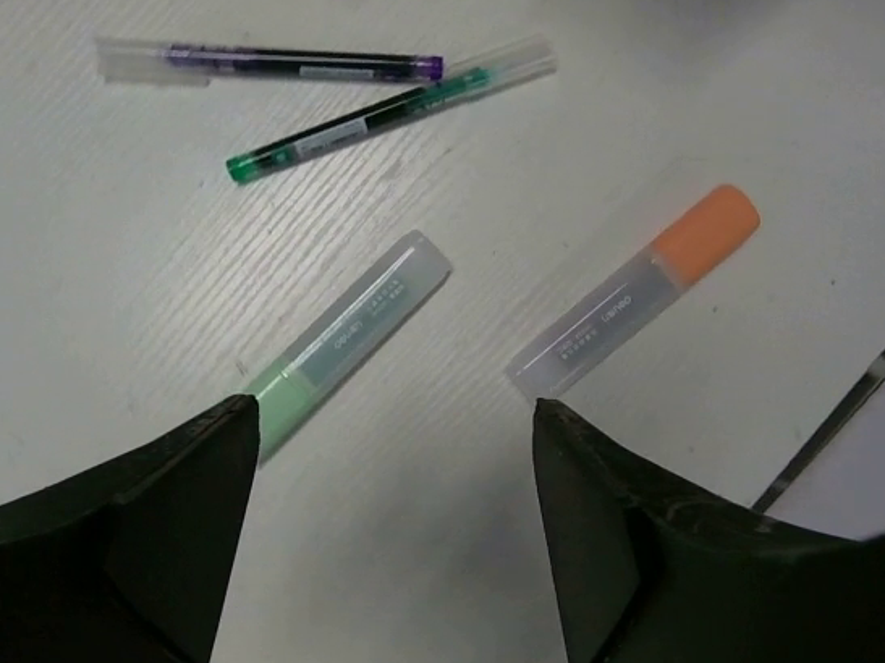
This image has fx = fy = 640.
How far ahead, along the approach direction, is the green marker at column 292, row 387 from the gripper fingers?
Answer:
60 millimetres
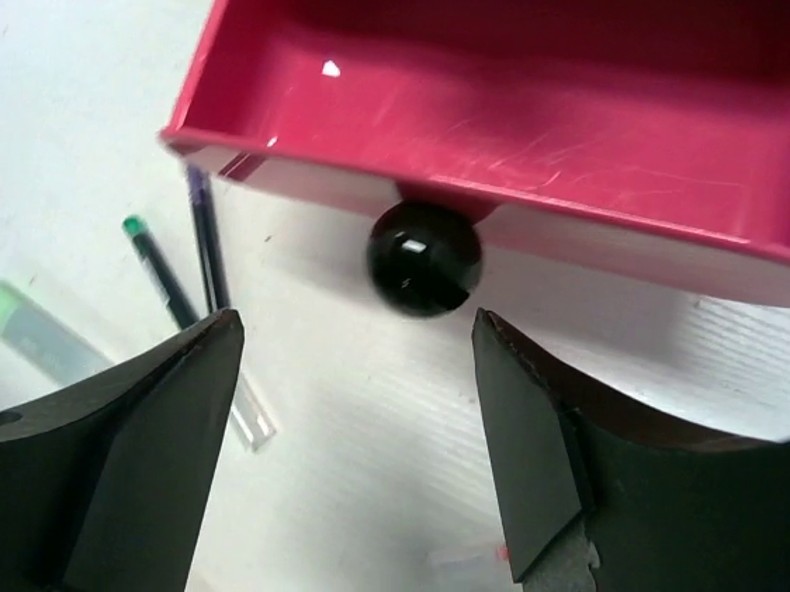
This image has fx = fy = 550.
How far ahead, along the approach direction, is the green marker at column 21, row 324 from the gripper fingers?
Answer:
80 millimetres
